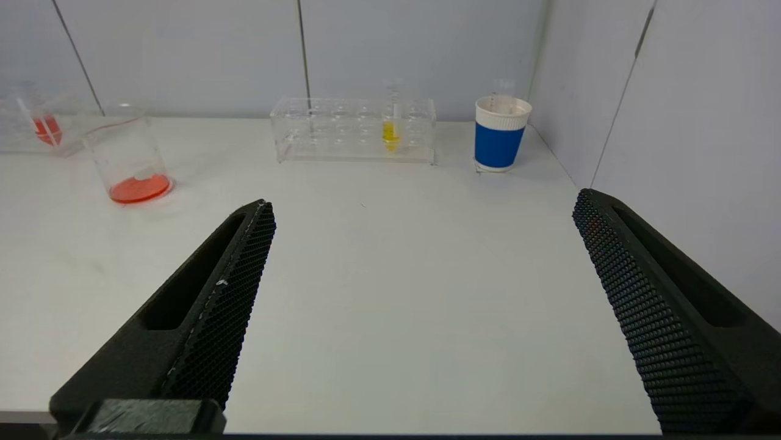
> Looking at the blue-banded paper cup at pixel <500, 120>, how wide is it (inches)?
2.5 inches
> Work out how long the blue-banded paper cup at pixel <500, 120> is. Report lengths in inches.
4.3 inches
